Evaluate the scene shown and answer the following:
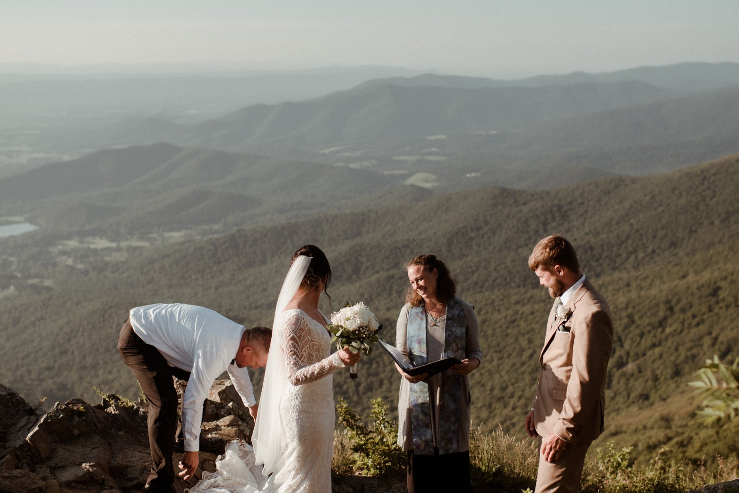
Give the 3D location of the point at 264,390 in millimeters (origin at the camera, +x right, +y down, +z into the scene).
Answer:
(-746, 1025, 4449)

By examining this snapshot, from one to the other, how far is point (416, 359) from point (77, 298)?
240ft

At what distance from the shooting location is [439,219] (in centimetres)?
7939

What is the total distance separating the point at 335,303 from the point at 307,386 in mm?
50835

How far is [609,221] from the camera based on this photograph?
65556 millimetres

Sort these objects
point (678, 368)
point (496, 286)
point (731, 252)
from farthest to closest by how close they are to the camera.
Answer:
1. point (496, 286)
2. point (731, 252)
3. point (678, 368)

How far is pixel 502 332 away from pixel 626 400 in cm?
746

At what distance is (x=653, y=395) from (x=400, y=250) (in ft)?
140

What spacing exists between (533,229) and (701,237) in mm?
18324

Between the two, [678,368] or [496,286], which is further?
[496,286]

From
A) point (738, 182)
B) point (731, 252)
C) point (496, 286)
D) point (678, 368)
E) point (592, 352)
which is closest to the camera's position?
point (592, 352)

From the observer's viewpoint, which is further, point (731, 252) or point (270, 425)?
point (731, 252)

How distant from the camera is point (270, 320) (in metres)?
46.3

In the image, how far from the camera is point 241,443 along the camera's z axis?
5120 millimetres

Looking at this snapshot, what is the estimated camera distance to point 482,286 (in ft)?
174

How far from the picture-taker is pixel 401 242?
239 feet

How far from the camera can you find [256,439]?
4.69 meters

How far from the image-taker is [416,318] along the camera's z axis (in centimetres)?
488

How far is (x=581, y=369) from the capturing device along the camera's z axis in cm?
368

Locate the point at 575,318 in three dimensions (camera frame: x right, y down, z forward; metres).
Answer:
(1.25, 0.44, 3.79)

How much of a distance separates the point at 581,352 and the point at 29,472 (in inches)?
139

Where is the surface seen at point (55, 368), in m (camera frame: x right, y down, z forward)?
(-26.41, 10.30, 53.29)

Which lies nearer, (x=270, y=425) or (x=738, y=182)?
(x=270, y=425)
